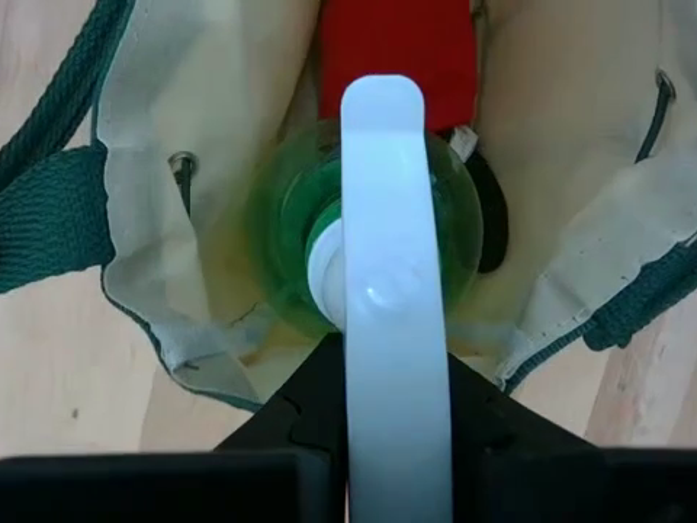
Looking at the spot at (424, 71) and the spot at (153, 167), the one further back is the spot at (424, 71).
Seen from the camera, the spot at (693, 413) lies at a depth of 265 mm.
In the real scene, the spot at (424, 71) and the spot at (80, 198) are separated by 136 mm, point to point.
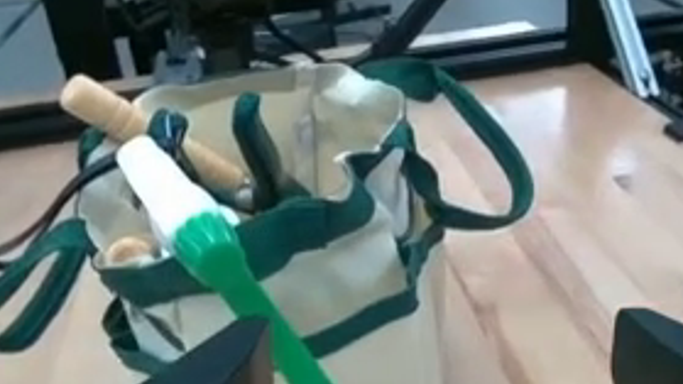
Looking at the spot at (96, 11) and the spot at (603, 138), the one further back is the spot at (96, 11).
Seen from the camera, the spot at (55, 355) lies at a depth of 456 mm.
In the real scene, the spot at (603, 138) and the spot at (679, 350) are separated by 576 mm, point to point.
